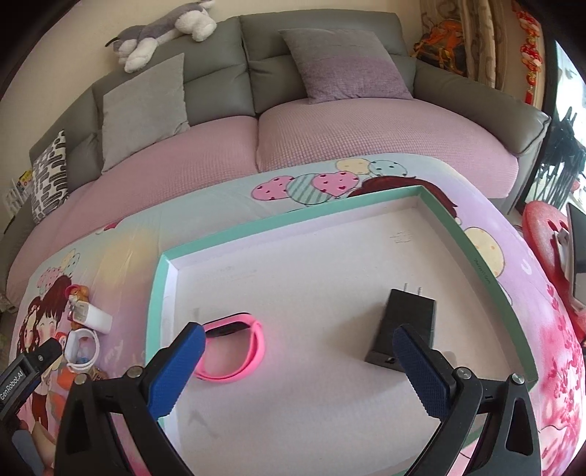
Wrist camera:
Operator: How far is the spot at pixel (152, 118) from me, looking through this camera, in cm? Roughly is fine. Leave out the unit.
Robot: 55
Operator: How far from the camera would you say the spot at pixel (186, 298) is, in cm? Roughly is fine. Leave out the unit.
Robot: 20
Operator: Estimate how far from the lens the spot at pixel (247, 166) is. In cm, please. Roughly is fine. Leave out the unit.
Robot: 43
Operator: Along the viewing direction, how far away is the spot at pixel (160, 228), in cm? Roughly is fine. Leave out the unit.
Robot: 28
